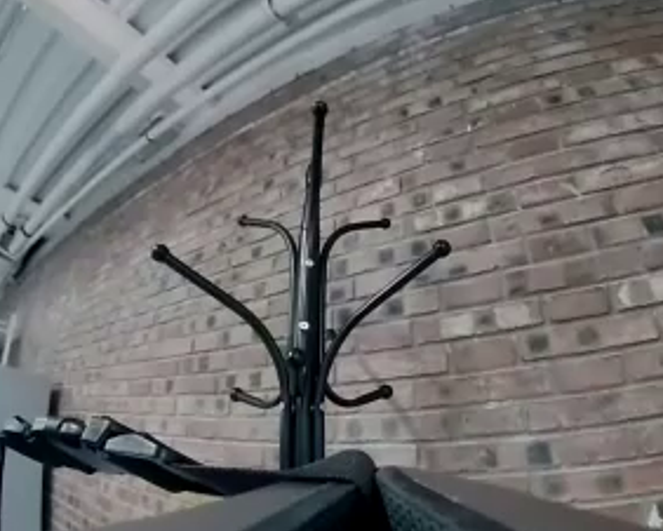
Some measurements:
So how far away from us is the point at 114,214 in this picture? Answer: The point at 114,214 sits about 1.822 metres away.
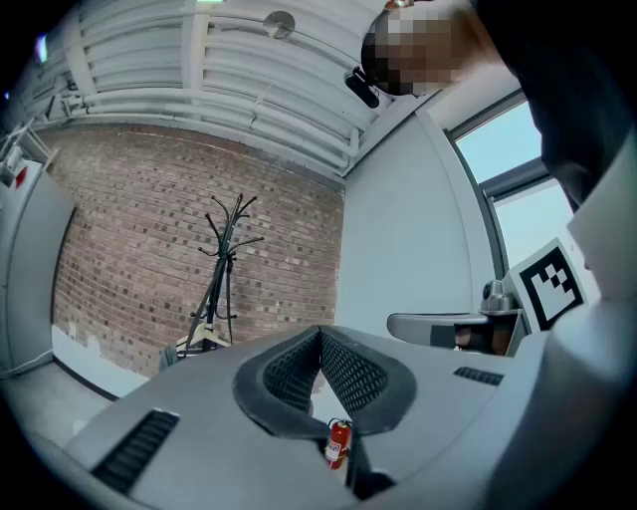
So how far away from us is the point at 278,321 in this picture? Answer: The point at 278,321 sits about 1.083 metres away.
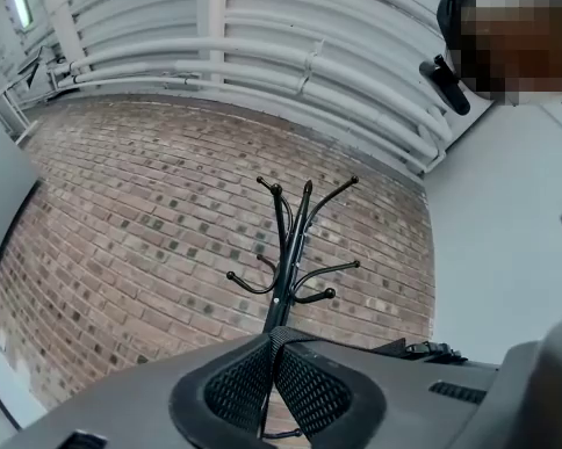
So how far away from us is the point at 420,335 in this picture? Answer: The point at 420,335 sits about 0.679 metres away.
